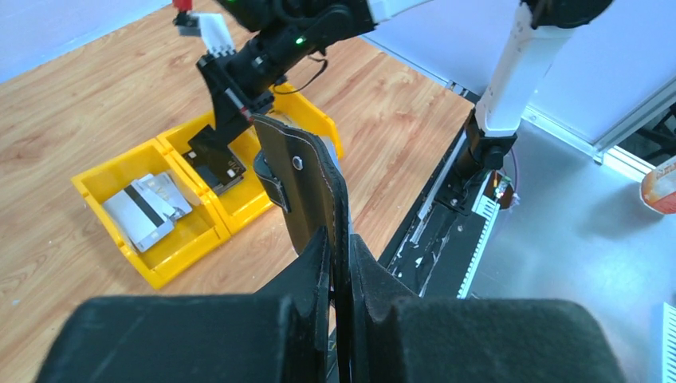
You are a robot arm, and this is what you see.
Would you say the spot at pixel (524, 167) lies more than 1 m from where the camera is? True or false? false
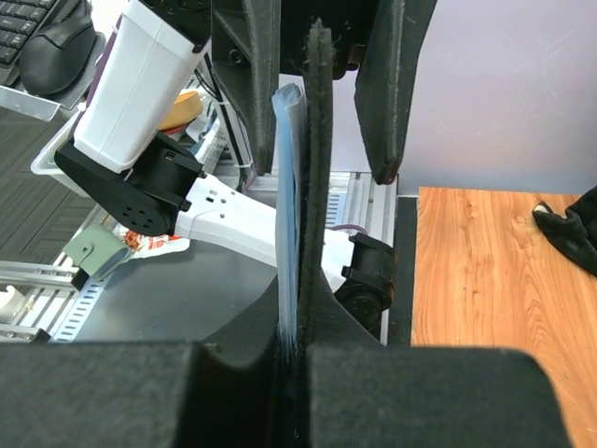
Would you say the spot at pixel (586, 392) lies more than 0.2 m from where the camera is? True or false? true
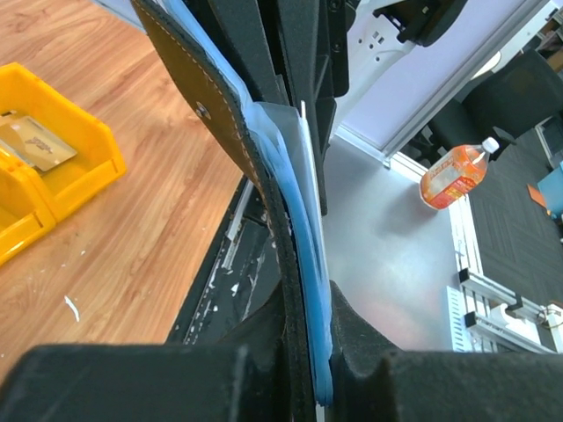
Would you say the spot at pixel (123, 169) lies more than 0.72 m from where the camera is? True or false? false
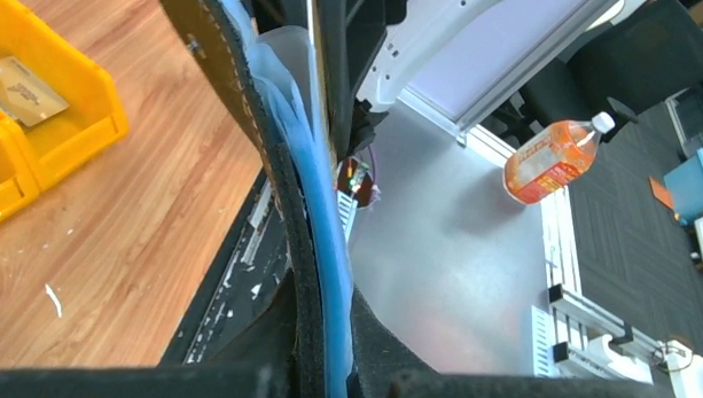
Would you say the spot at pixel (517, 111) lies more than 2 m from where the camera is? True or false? true
